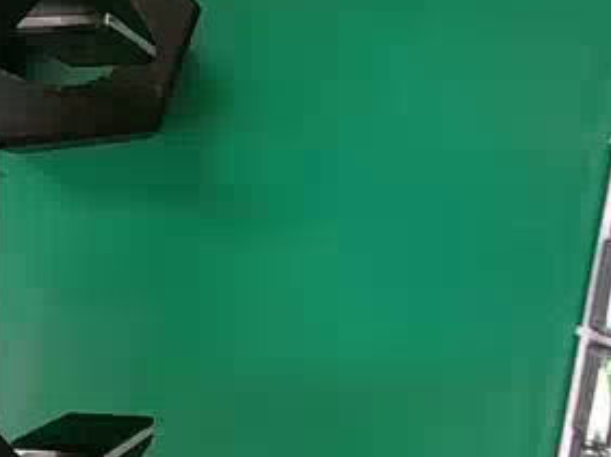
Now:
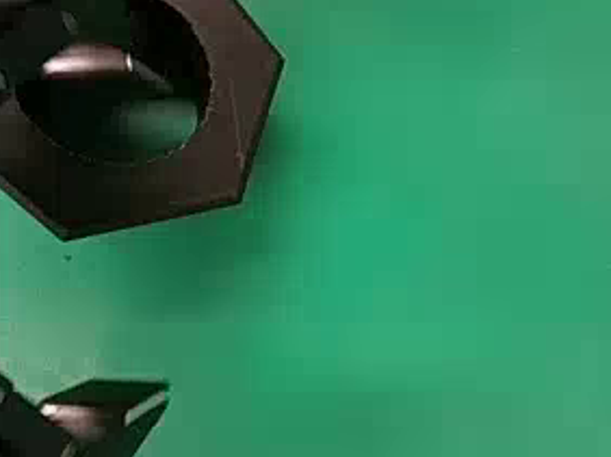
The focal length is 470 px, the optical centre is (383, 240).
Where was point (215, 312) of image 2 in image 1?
[144, 241]
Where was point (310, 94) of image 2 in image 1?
[241, 43]
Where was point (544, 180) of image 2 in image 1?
[457, 139]
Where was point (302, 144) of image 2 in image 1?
[231, 89]
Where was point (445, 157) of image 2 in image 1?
[366, 111]
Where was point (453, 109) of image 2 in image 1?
[376, 67]
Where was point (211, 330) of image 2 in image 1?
[140, 256]
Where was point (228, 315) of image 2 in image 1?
[157, 243]
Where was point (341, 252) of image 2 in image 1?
[265, 192]
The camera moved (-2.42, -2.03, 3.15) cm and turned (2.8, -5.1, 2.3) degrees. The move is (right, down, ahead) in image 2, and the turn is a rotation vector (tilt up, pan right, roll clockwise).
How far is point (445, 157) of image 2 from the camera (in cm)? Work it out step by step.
Same point in image 1: (366, 111)
Lens distortion: small
Without the rotation = (366, 111) rotated by (-2.8, 5.1, -2.3) degrees = (403, 135)
Parallax in x = 403 - 445 = -42 px
Pixels from centre = 403 - 383 = 20 px
Depth = (focal length * move right - pixels from centre * move ahead) / parallax = (470 * (-2.42) - 20 * 3.15) / (-42) = (-1137.4 - 63) / (-42) = -1200.4 / (-42) = 28.6 cm
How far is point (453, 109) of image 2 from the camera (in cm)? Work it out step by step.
Same point in image 1: (376, 67)
Lens distortion: small
Without the rotation = (376, 67) rotated by (-2.8, 5.1, -2.3) degrees = (411, 92)
Parallax in x = 411 - 453 = -42 px
Pixels from centre = 411 - 383 = 28 px
Depth = (focal length * move right - pixels from centre * move ahead) / parallax = (470 * (-2.42) - 28 * 3.15) / (-42) = (-1137.4 - 88.2) / (-42) = -1225.6 / (-42) = 29.2 cm
